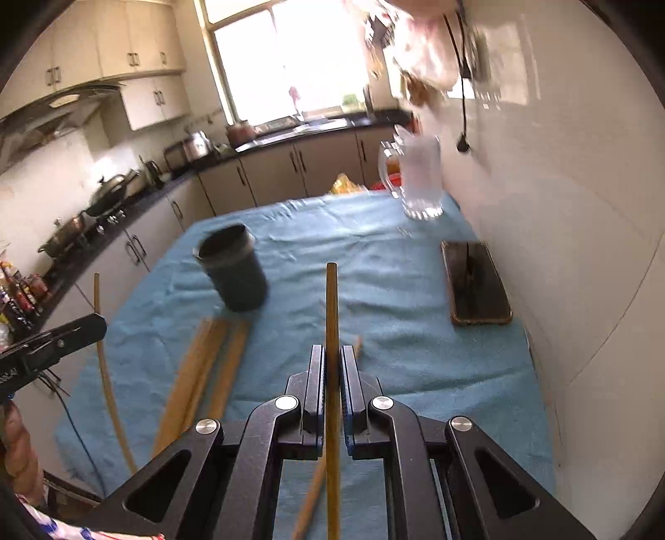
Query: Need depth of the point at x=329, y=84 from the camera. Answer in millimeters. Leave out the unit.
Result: 1518
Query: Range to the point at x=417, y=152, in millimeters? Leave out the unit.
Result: 386
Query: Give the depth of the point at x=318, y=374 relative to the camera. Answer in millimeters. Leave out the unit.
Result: 96
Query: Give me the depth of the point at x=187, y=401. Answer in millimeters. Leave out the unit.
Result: 248
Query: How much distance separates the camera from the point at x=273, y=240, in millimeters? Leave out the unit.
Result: 493
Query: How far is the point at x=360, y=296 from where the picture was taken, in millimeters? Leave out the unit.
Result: 334
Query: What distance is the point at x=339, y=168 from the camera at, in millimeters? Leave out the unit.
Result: 1414
